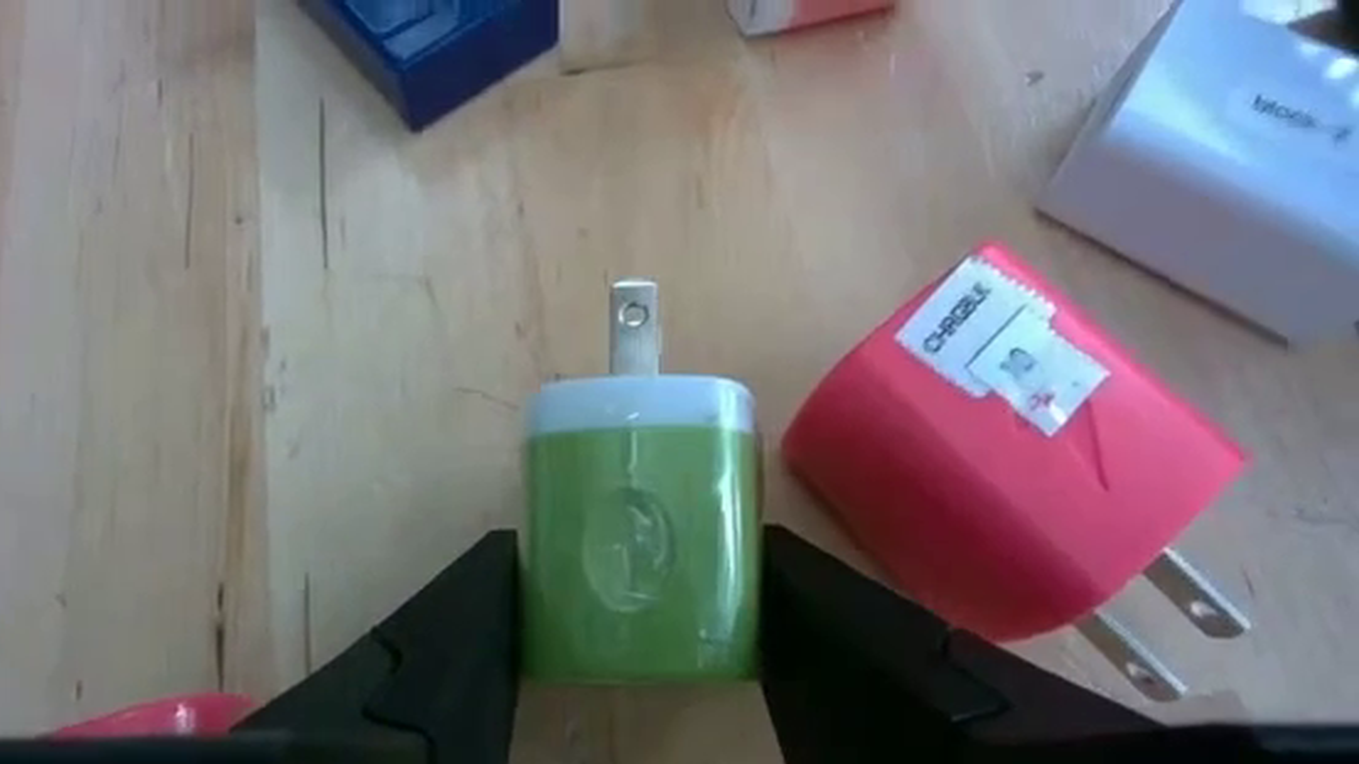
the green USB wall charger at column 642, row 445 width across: 1.1 in
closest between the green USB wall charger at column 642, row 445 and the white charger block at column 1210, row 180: The green USB wall charger
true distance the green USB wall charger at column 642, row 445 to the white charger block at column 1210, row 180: 3.8 in
